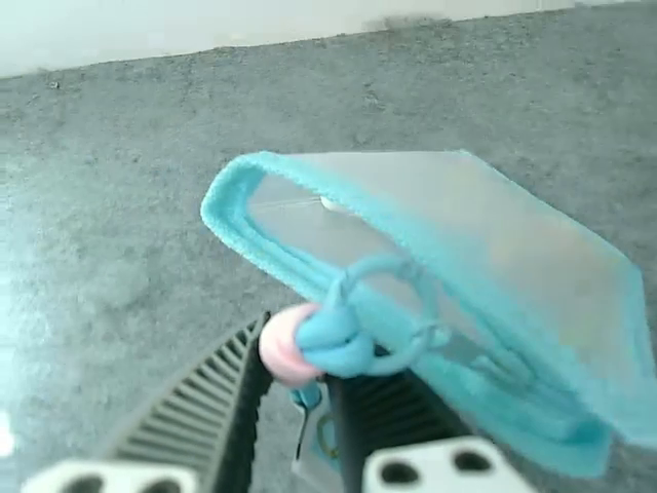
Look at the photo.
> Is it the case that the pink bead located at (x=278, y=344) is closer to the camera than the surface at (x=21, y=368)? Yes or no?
yes
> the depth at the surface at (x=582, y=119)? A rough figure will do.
25 cm
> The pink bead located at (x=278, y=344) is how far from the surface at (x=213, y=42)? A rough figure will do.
25 cm
